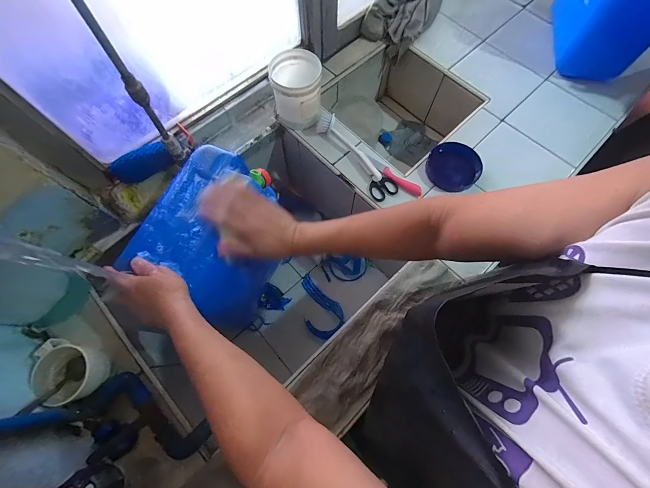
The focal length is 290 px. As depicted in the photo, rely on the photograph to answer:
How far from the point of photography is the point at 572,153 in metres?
0.682

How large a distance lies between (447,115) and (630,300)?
84.9 centimetres

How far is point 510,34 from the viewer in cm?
82.5

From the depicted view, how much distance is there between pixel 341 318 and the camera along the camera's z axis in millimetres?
836

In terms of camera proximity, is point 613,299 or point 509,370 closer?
point 613,299

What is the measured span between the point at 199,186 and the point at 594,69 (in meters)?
1.237

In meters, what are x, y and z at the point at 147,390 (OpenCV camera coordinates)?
(-0.311, 0.258, 0.505)

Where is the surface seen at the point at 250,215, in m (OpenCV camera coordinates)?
(-0.128, -0.049, 0.494)

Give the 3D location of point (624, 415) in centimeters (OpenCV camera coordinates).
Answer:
(15.5, 8.9, 14.9)

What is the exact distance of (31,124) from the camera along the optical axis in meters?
0.446

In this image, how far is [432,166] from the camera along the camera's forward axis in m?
0.667

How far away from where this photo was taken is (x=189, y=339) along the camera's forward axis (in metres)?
0.368

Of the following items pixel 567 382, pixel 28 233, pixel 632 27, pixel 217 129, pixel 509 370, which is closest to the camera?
pixel 567 382

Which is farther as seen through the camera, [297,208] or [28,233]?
[297,208]

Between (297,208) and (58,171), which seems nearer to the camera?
(58,171)

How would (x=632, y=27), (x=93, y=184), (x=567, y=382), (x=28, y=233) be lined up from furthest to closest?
(x=632, y=27) → (x=93, y=184) → (x=28, y=233) → (x=567, y=382)

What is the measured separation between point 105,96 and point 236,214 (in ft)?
1.057

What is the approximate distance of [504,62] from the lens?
0.791 metres

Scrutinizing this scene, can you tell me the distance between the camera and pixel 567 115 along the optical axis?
28.46 inches

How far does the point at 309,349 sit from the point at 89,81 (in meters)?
0.744

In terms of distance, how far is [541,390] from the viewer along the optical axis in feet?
0.627

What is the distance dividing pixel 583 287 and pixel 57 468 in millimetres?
649

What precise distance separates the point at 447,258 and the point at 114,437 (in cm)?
58.5
